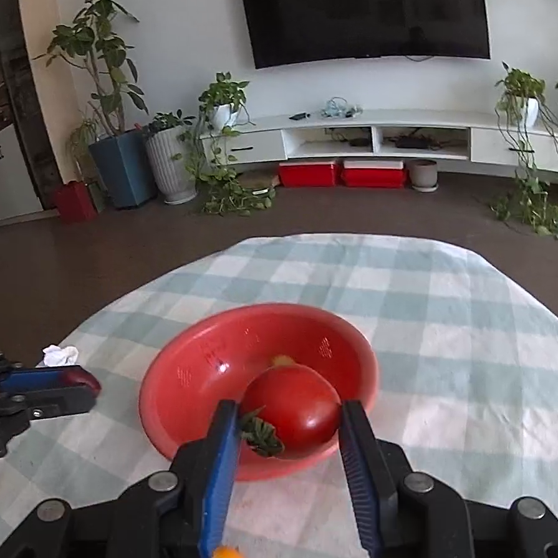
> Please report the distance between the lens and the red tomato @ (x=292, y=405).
The camera is 11.0 centimetres from the red tomato @ (x=292, y=405).
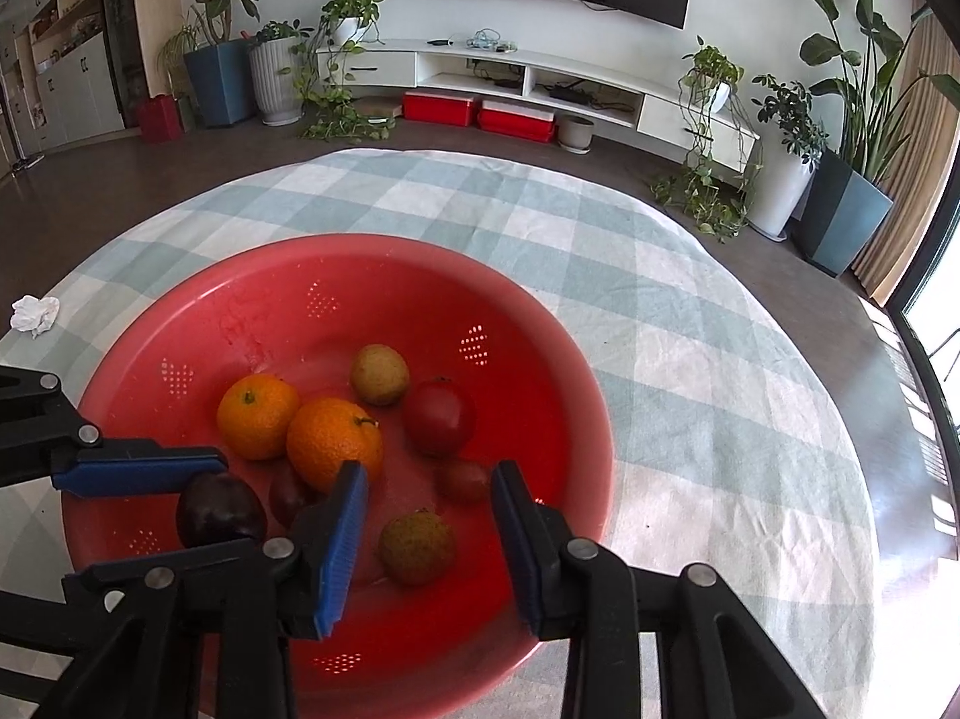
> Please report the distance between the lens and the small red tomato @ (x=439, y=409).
The camera is 16.8 centimetres from the small red tomato @ (x=439, y=409).
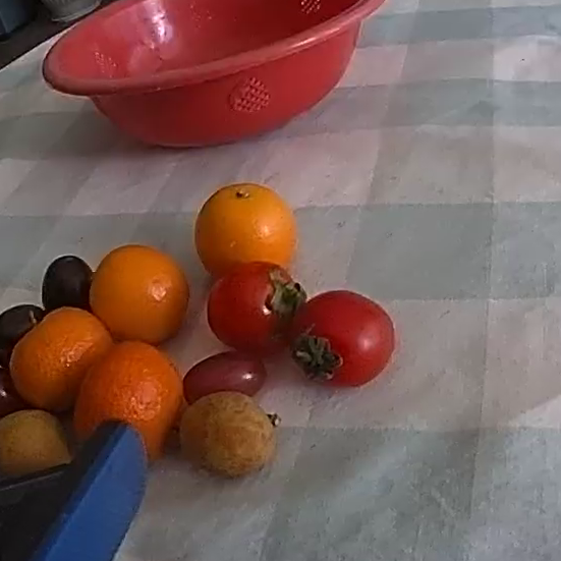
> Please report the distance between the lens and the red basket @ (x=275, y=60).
The camera is 25.4 centimetres from the red basket @ (x=275, y=60).
